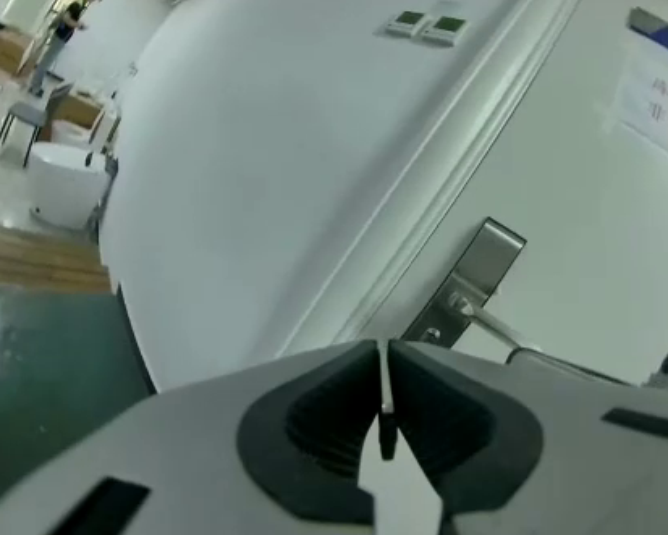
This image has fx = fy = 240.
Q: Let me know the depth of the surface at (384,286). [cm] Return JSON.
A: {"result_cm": 38.9}
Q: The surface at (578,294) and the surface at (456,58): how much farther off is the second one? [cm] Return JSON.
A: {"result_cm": 9.1}
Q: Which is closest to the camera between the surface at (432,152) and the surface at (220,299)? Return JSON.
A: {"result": "surface at (432,152)"}
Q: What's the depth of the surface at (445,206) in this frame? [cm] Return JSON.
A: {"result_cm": 34.5}
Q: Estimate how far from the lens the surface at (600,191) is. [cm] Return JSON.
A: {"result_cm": 22.0}
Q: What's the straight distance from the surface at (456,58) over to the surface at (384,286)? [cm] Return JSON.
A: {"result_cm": 47.3}
